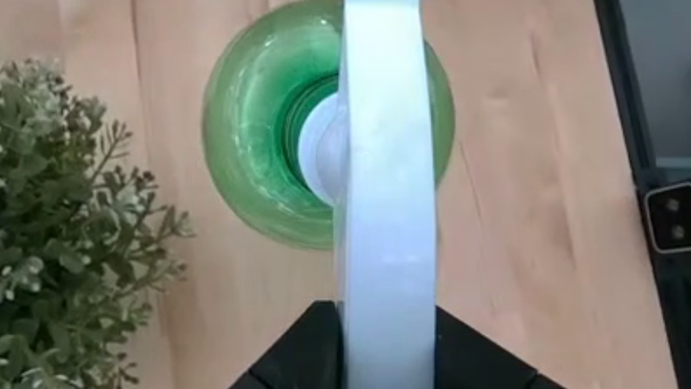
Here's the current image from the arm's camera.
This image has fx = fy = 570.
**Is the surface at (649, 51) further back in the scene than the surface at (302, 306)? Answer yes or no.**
yes

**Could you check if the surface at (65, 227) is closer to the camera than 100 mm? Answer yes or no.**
no

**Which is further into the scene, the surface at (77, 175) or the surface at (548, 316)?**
Farther: the surface at (548, 316)

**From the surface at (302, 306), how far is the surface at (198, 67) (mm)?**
174 mm

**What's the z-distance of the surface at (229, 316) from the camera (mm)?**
Roughly 352 mm.

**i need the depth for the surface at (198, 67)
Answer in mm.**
The depth is 382 mm.

